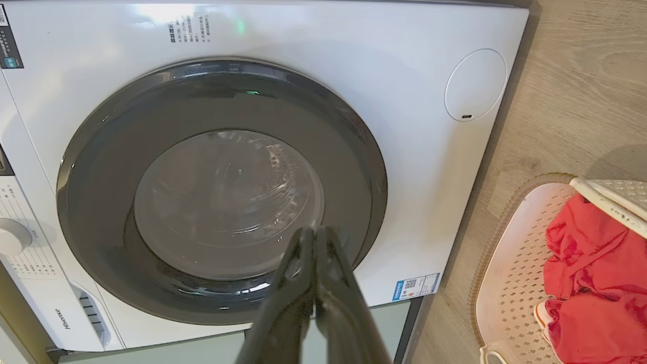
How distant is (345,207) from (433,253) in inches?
11.17

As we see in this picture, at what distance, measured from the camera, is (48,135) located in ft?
1.38

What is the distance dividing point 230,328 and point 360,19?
62.2cm

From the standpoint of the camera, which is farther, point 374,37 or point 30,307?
point 30,307

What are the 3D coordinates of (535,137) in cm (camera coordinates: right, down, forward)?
(34.2, -7.3, 56.1)

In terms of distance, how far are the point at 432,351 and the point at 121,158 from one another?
0.89 metres

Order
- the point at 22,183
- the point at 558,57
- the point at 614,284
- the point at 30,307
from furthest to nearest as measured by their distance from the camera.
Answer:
the point at 30,307, the point at 558,57, the point at 22,183, the point at 614,284

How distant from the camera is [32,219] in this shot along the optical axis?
1.536ft

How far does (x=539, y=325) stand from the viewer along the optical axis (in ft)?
1.65

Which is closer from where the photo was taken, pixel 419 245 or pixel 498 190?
pixel 498 190

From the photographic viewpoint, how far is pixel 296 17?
1.405ft

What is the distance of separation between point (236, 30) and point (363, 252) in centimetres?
42.6

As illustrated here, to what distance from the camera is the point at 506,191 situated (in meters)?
0.63

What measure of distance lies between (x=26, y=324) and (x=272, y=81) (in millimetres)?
612

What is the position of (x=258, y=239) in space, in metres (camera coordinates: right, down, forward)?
(-0.119, 0.105, 0.617)

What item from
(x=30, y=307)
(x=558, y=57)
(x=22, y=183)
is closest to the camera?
(x=22, y=183)

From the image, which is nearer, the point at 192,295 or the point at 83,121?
the point at 83,121

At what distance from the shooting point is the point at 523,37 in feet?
1.84

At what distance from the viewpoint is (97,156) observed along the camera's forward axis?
0.42 metres

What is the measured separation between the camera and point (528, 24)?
1.805 ft

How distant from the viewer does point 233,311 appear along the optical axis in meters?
0.62

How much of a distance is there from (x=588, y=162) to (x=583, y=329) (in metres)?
0.22

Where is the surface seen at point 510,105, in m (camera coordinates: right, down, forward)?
(0.324, -0.134, 0.601)
